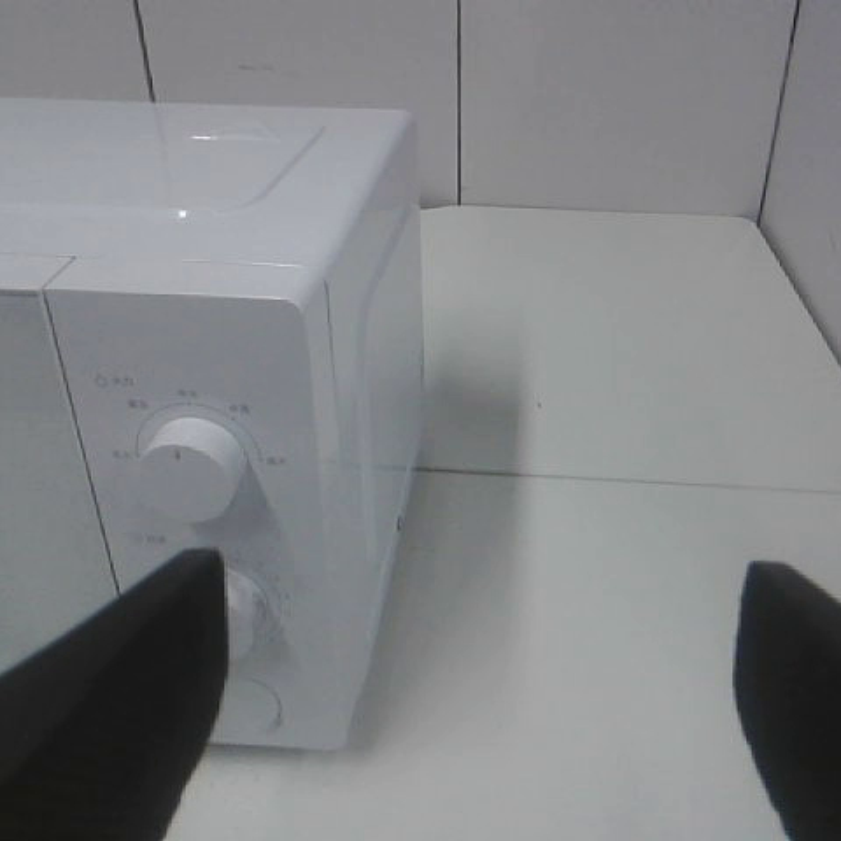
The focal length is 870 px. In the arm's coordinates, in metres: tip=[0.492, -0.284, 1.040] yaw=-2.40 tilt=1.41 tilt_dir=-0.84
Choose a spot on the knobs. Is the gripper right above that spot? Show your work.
Knobs: at (190, 463)
Spot straight below the gripper: below the image
Gap right in the image: about -0.100 m
Gap up in the image: about 0.175 m
Image right, in the arm's axes = (cos(yaw), sin(yaw)) = (cos(-2.40), sin(-2.40)) = (-0.737, -0.675)
Image up, in the arm's axes = (-sin(yaw), cos(yaw)) = (0.675, -0.737)
Move = gap right * image right + gap up * image up = -0.100 * (-0.737, -0.675) + 0.175 * (0.675, -0.737) = (0.192, -0.061) m
New position = tip + move = (0.492, -0.284) + (0.192, -0.061) = (0.684, -0.345) m
Length of the move = sqrt(0.192^2 + (-0.061)^2) = 0.201 m
Lined up (within 0.02 m)? 0.201 >= 0.02, so no
